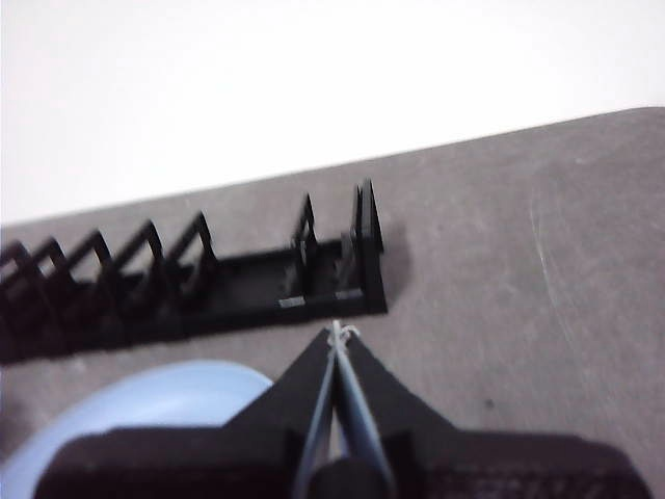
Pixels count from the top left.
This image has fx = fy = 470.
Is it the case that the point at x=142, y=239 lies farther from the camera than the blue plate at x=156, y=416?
Yes
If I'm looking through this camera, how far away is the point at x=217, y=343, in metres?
Approximately 0.409 m.
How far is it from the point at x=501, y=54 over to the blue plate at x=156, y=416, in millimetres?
Just about 638 mm.
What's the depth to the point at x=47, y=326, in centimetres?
I'd estimate 43.3 cm.
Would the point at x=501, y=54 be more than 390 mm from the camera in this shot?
Yes
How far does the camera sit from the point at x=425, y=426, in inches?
It's about 3.1 in away.
